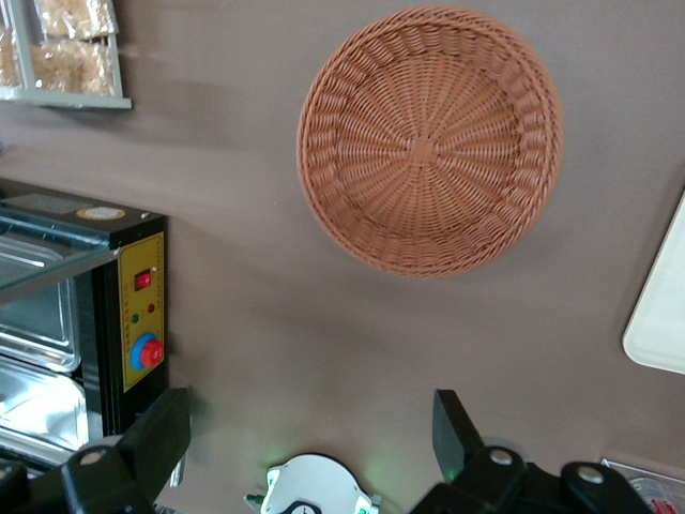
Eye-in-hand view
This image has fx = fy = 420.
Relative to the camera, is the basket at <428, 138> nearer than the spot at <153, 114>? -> Yes.
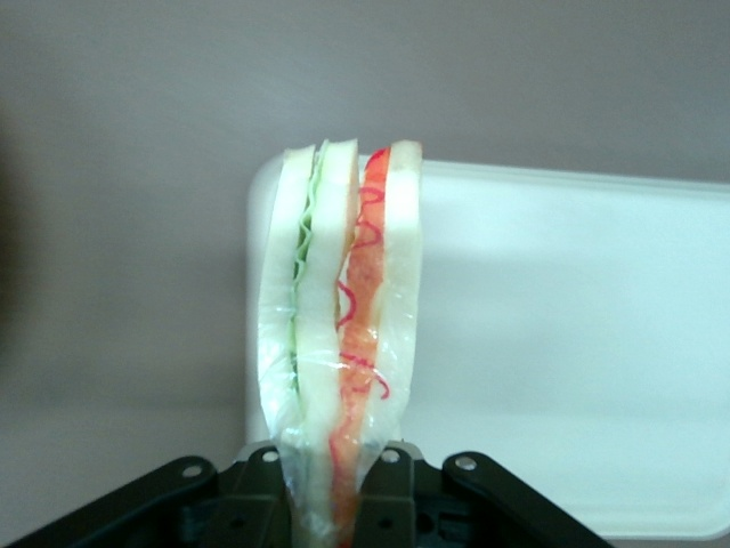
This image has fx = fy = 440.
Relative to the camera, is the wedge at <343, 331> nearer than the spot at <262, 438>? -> Yes.
